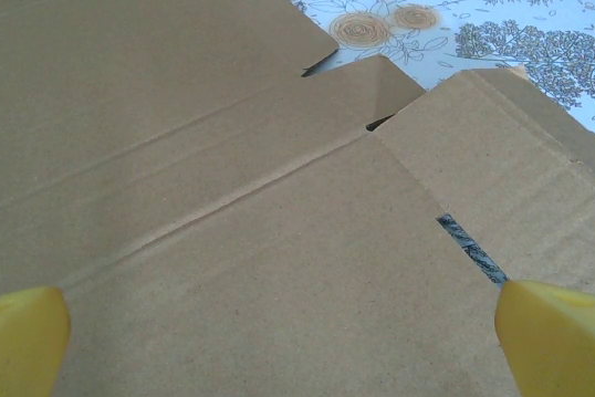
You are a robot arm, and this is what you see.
Operator: how far is the paper box located at x=197, y=208 off the gripper centerline, left or right? Use a full sentence.
Robot: The arm's lateral step to align the jaws with the paper box located at x=197, y=208 is 3.5 centimeters left.
Operator: how far in front of the tool tip is the paper box located at x=197, y=208, along the approach
Use a full sentence.
Robot: Along where the gripper points, the separation between its tips and the paper box located at x=197, y=208 is 8.7 centimeters.
